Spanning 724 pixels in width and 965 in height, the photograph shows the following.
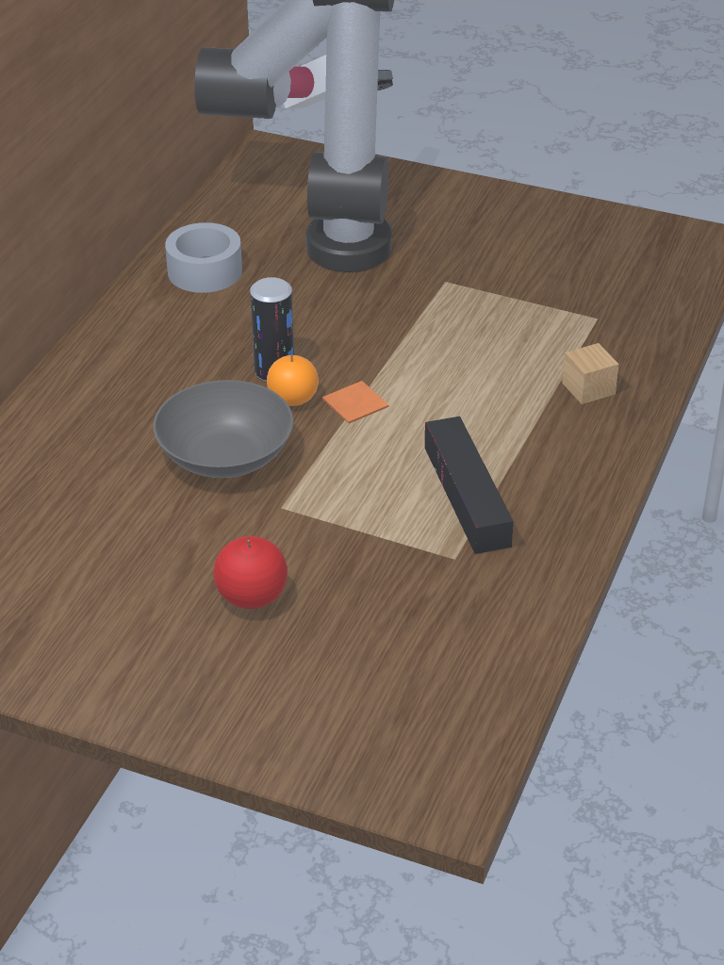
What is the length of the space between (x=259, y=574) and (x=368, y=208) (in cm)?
70.6

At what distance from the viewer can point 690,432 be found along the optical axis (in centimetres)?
363.5

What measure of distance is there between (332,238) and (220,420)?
40.7cm

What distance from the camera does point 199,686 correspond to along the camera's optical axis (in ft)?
6.24

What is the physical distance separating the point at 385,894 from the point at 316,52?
283.8 centimetres

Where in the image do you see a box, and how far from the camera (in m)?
(468, 485), 2.088 m

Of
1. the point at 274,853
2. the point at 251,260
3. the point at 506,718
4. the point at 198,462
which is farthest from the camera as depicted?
the point at 274,853

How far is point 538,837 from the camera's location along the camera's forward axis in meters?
2.85

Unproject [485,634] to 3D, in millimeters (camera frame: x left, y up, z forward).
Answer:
(-137, -168, 1961)

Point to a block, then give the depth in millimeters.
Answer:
(590, 373), 2246 millimeters

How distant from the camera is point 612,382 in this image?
227.3 centimetres

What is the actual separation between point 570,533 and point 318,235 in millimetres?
671

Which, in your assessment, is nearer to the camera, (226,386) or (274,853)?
(226,386)

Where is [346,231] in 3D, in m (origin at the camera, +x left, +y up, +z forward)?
(0.022, 0.353, 2.490)

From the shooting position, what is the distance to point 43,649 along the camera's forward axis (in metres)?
1.95

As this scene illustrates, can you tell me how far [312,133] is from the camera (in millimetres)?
4577

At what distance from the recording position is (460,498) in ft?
6.82

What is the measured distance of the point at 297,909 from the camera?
2743 millimetres

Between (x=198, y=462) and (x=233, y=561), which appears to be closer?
(x=233, y=561)
